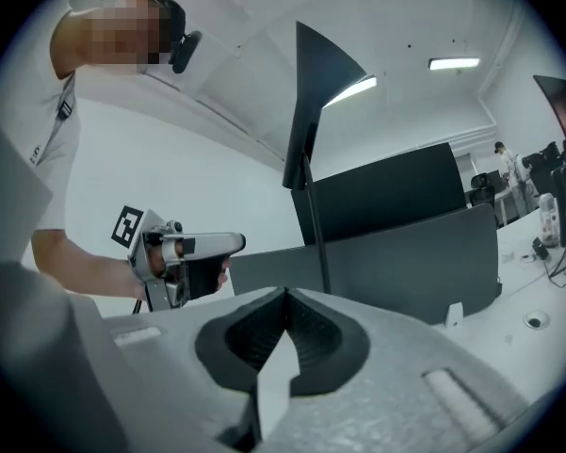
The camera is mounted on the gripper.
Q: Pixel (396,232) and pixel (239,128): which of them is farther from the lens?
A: pixel (239,128)
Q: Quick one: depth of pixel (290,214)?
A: roughly 2.99 meters
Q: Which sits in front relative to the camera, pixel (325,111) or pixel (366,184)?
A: pixel (366,184)
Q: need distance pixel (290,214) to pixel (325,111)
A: roughly 2.30 meters
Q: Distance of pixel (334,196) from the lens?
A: roughly 0.48 meters
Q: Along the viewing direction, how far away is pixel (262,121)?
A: roughly 2.45 meters
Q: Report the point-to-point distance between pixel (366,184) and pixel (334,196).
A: roughly 0.12 meters
